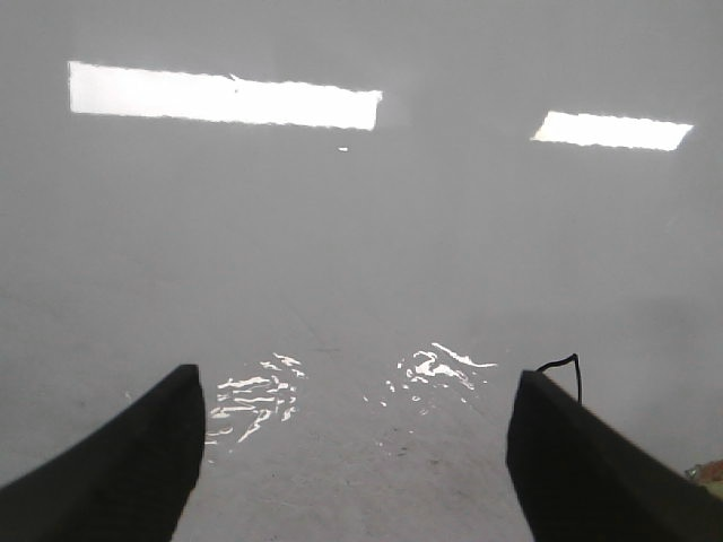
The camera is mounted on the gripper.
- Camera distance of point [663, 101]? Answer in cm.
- 42.7 cm
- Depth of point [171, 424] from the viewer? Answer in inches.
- 3.6 in
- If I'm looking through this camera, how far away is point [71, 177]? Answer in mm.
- 231 mm
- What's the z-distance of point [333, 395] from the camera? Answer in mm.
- 266 mm
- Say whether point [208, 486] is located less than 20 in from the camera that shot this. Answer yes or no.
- yes
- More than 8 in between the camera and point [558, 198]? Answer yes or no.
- yes
